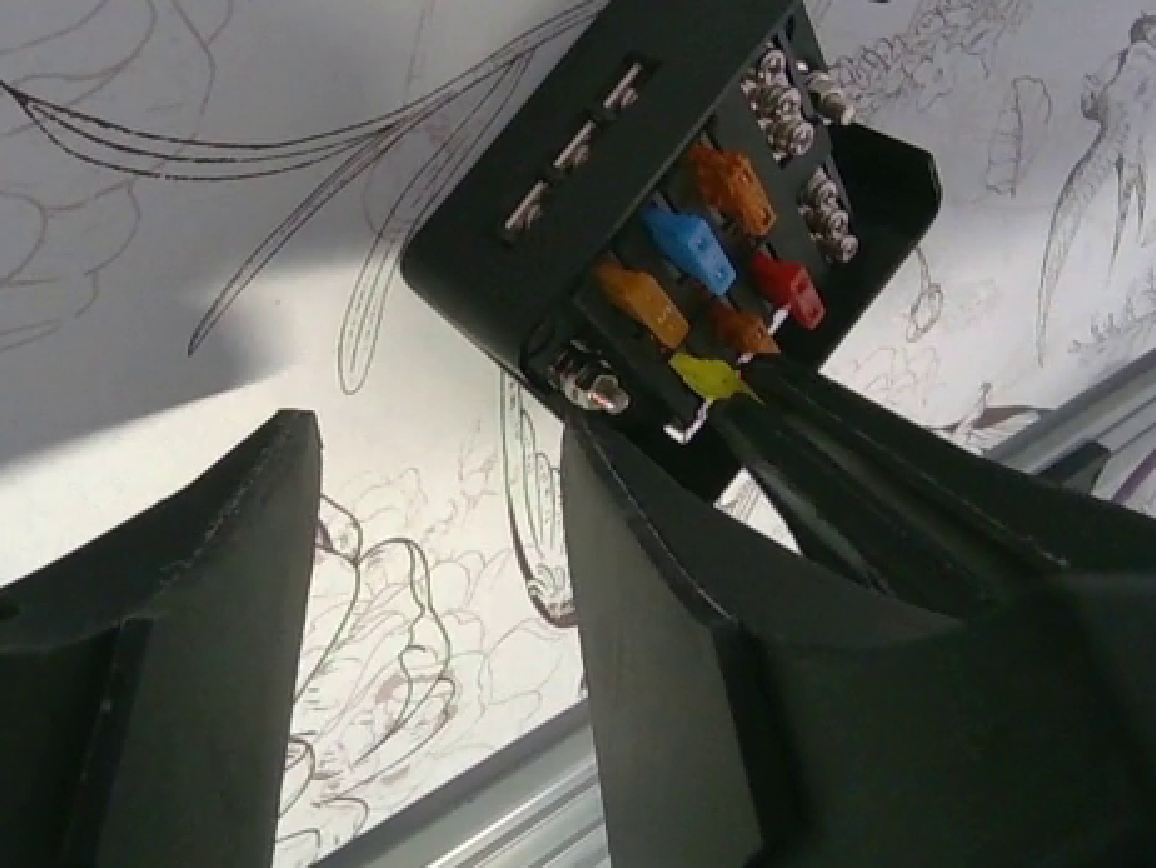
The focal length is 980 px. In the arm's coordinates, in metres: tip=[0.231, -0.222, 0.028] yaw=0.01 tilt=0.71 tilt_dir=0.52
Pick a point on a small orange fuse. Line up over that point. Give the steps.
Small orange fuse: at (729, 183)
Going straight down, the gripper lands at: (325, 358)
Offset right in the picture ≈ 0.058 m
Offset up in the picture ≈ 0.027 m
Picture right, in the arm's axes = (cos(yaw), sin(yaw)) = (cos(0.01), sin(0.01)) = (1.000, 0.010)
Picture up, in the arm's axes = (-sin(yaw), cos(yaw)) = (-0.010, 1.000)
Move = offset right × picture right + offset up × picture up = 0.058 × (1.000, 0.010) + 0.027 × (-0.010, 1.000) = (0.058, 0.028) m
Goal = tip + move = (0.231, -0.222) + (0.058, 0.028) = (0.289, -0.194) m
Length of the move = √(0.058² + 0.028²) = 0.064 m
Lined up before the move (within 0.02 m)? 0.064 ≥ 0.02, so no
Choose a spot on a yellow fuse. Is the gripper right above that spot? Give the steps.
Yellow fuse: at (711, 378)
Going straight down, the gripper lands at: (325, 358)
Offset right in the picture ≈ 0.063 m
Offset up in the picture ≈ -0.013 m
Picture right, in the arm's axes = (cos(yaw), sin(yaw)) = (cos(0.01), sin(0.01)) = (1.000, 0.010)
Picture up, in the arm's axes = (-sin(yaw), cos(yaw)) = (-0.010, 1.000)
Move = offset right × picture right + offset up × picture up = 0.063 × (1.000, 0.010) + (-0.013) × (-0.010, 1.000) = (0.063, -0.012) m
Goal = tip + move = (0.231, -0.222) + (0.063, -0.012) = (0.294, -0.234) m
Length of the move = √(0.063² + (-0.012)²) = 0.064 m
Lined up (within 0.02 m)? 0.064 ≥ 0.02, so no
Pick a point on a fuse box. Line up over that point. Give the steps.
Fuse box: at (684, 208)
Going straight down, the gripper lands at: (325, 358)
Offset right in the picture ≈ 0.055 m
Offset up in the picture ≈ 0.022 m
Picture right, in the arm's axes = (cos(yaw), sin(yaw)) = (cos(0.01), sin(0.01)) = (1.000, 0.010)
Picture up, in the arm's axes = (-sin(yaw), cos(yaw)) = (-0.010, 1.000)
Move = offset right × picture right + offset up × picture up = 0.055 × (1.000, 0.010) + 0.022 × (-0.010, 1.000) = (0.055, 0.023) m
Goal = tip + move = (0.231, -0.222) + (0.055, 0.023) = (0.286, -0.199) m
Length of the move = √(0.055² + 0.023²) = 0.060 m
Lined up before the move (within 0.02 m)? 0.060 ≥ 0.02, so no
